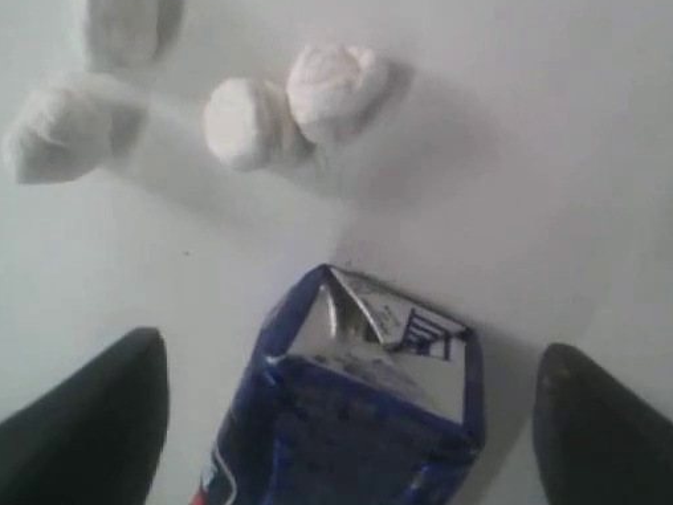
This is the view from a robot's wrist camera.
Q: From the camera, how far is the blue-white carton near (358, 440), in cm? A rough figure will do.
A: Roughly 12cm from the viewpoint.
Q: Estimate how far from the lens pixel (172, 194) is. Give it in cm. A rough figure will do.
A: Its depth is about 16cm.
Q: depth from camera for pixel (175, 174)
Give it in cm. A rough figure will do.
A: Roughly 16cm.
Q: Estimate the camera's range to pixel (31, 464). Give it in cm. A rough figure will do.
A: It's about 8cm away.
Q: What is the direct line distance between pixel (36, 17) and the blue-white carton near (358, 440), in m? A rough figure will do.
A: Looks like 0.12m.
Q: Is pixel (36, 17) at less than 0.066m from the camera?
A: no
